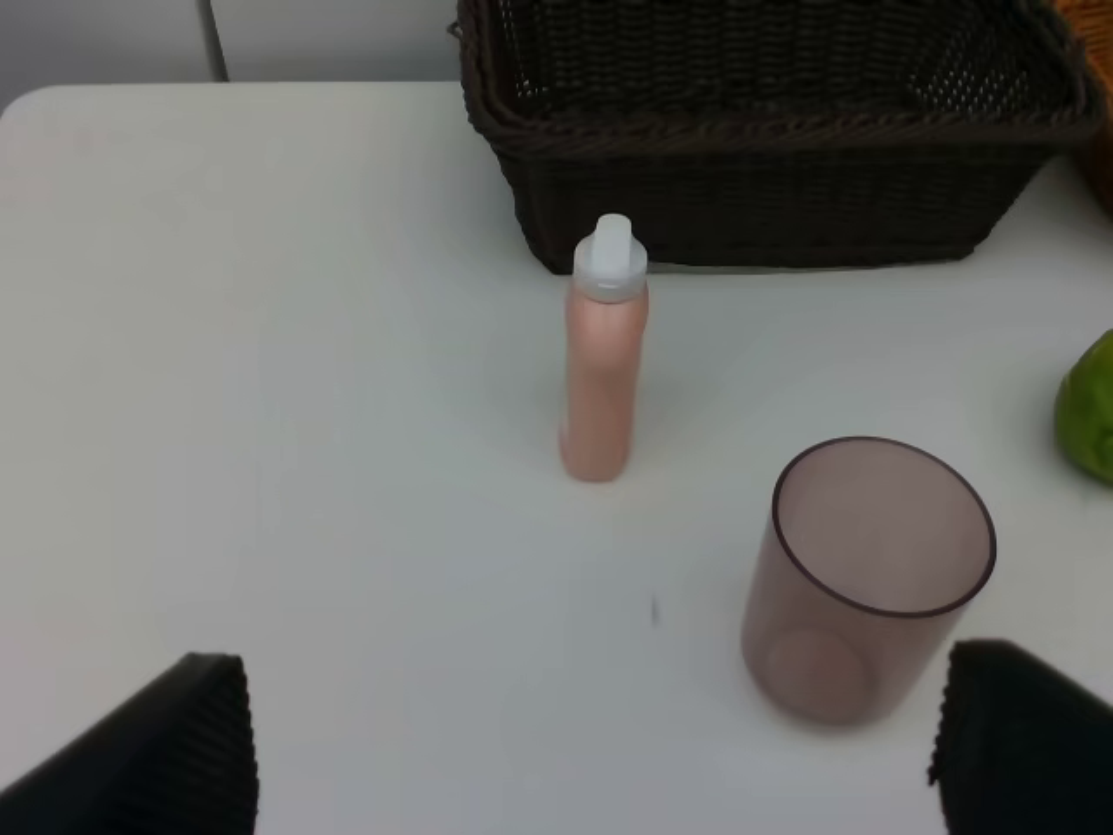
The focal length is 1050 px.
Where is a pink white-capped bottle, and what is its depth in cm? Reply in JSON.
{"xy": [604, 352], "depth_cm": 41.0}
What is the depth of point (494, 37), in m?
0.548
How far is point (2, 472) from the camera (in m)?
0.460
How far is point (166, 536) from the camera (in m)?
0.444
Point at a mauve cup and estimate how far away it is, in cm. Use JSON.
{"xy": [866, 581], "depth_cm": 40.1}
